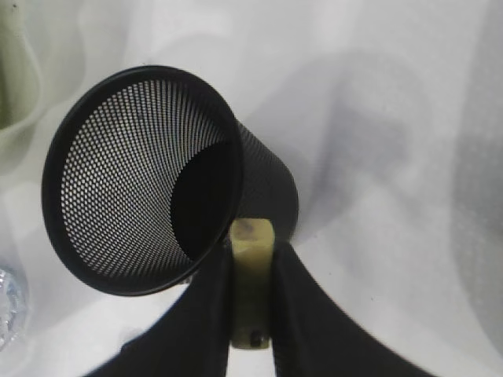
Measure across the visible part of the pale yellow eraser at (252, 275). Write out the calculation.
Real size ≈ 3.6 cm
Opposite edges: (252, 218), (252, 349)
Apparent size = 349 - 218 = 131 px
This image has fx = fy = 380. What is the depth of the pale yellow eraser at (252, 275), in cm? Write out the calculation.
Distance from the camera = focal length * real size / apparent size = 380 * 3.6 / 131 = 10.4 cm
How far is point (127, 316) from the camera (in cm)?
24.2
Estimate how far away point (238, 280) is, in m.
0.103
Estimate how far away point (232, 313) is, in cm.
10.3
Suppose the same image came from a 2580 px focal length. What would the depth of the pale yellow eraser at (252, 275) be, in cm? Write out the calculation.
Distance from the camera = focal length * real size / apparent size = 2580 * 3.6 / 131 = 70.9 cm
